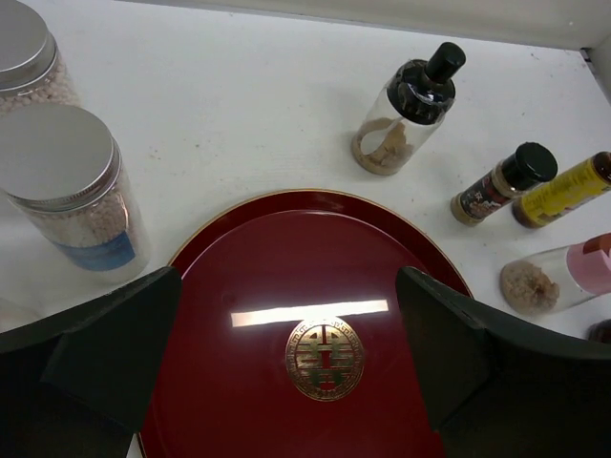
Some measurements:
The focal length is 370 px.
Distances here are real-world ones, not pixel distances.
- how far between the point at (145, 238) and the point at (130, 31)
- 10.4 inches
- Please give distance of the point at (250, 395) from the point at (378, 353).
- 4.6 inches
- What's the depth of the point at (130, 31) in this frame?
- 16.1 inches
